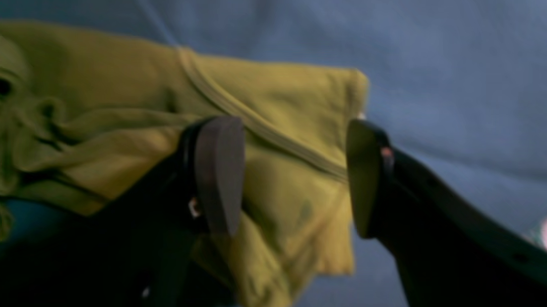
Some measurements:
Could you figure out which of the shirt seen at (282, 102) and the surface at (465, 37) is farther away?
the surface at (465, 37)
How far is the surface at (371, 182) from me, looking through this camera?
83 millimeters
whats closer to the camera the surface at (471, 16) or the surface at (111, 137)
the surface at (111, 137)
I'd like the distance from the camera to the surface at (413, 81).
188 millimeters
